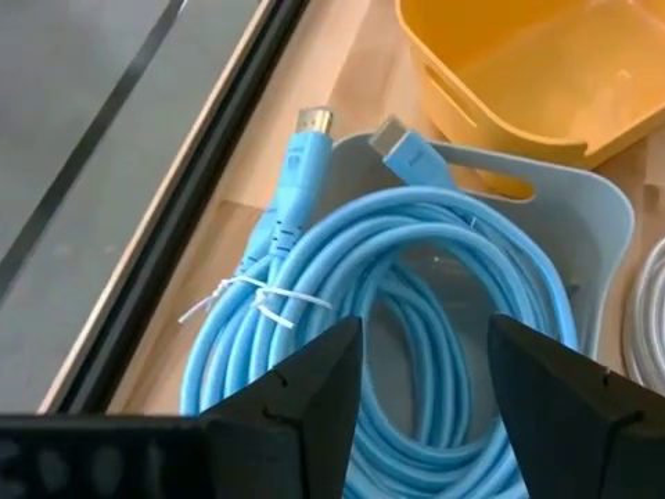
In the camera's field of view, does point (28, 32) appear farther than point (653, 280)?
Yes

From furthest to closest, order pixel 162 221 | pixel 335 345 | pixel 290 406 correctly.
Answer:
1. pixel 162 221
2. pixel 335 345
3. pixel 290 406

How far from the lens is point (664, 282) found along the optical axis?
0.745 feet

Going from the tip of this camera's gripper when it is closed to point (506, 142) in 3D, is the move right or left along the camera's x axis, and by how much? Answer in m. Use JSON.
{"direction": "right", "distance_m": 0.064}

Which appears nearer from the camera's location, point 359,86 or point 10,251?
point 359,86

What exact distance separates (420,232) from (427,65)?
0.13 m

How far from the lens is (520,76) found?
12.47 inches

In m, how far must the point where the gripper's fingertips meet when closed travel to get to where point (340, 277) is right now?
0.06

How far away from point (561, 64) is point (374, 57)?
14.4cm

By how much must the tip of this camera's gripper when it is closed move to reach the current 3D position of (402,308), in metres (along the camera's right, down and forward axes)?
(0.014, 0.010, 0.121)

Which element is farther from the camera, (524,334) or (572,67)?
(572,67)

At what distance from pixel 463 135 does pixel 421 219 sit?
110 millimetres

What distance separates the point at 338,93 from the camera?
1.161 ft

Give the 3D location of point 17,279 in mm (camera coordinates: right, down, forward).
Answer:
(-958, 92, 1472)

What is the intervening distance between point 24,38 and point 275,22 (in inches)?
83.85

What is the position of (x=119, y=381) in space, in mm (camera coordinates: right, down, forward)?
(-127, 80, 284)

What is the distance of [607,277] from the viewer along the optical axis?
6.97 inches

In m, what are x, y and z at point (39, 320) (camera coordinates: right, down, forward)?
(-0.849, 0.209, 1.396)

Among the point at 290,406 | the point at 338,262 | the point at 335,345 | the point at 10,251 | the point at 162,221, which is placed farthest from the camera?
the point at 10,251

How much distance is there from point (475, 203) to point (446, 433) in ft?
0.37

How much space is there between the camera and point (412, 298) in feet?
0.74

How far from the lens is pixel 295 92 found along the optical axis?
0.36 metres

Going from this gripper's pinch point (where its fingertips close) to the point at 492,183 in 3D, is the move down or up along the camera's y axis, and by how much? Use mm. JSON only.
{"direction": "up", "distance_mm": 59}

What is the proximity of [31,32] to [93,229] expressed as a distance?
43.08 inches

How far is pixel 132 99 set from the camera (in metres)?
1.73

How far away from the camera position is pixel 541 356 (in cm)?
7.5

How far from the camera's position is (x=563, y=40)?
32.0 cm
